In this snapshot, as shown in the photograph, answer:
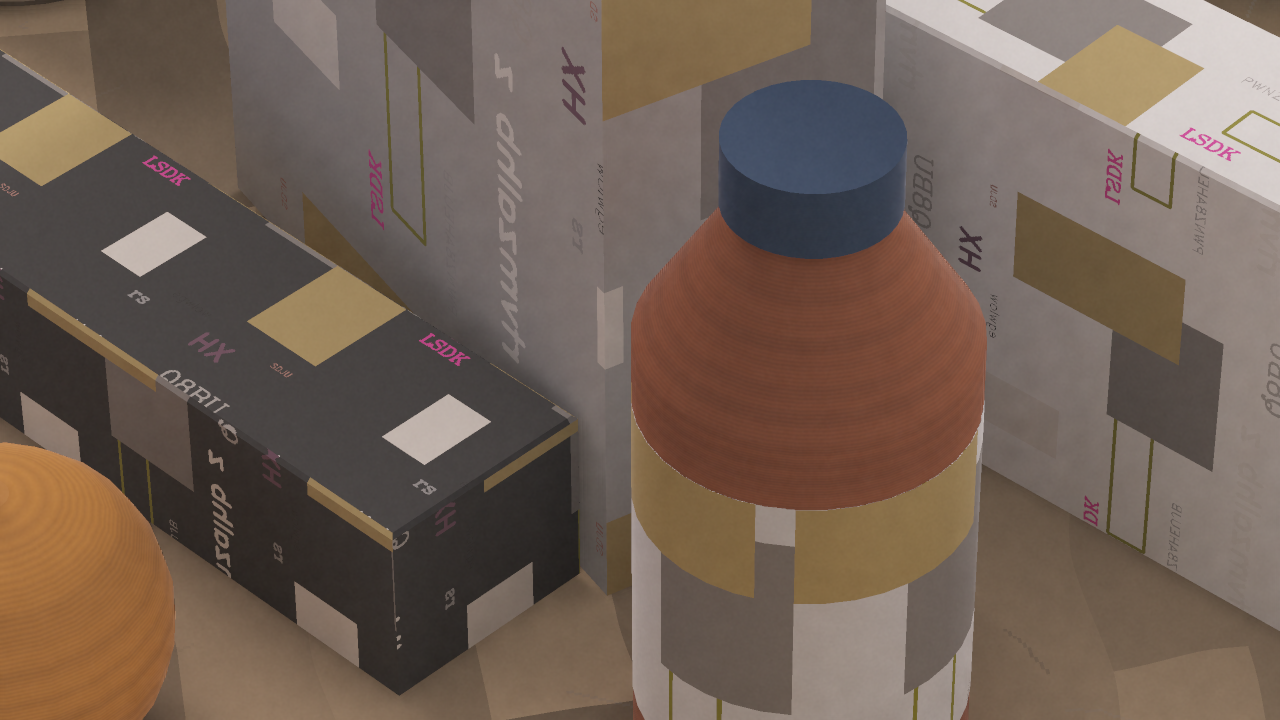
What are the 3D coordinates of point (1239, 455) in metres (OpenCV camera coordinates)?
(0.105, 0.017, 0.929)

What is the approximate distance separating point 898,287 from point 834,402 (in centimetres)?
2.1

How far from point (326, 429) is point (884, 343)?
12.8 cm

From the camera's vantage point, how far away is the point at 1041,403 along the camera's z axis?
0.960 meters

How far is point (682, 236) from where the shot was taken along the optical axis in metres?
0.911

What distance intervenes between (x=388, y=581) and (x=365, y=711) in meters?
0.028

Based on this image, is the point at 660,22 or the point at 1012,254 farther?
the point at 1012,254

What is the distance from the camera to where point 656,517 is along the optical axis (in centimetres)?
87.3

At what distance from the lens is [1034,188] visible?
3.058 feet

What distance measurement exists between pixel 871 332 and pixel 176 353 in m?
0.158

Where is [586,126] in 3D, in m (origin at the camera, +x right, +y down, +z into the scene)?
(-0.009, -0.039, 0.891)

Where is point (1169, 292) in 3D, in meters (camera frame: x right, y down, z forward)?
(0.092, -0.012, 0.921)

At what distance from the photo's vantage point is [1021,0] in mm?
937

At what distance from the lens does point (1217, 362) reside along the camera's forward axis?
36.26 inches

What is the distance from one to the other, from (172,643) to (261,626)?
43mm

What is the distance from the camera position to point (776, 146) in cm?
83.9

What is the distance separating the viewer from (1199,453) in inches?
36.86

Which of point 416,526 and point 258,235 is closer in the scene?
point 416,526

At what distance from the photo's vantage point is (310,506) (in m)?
0.924
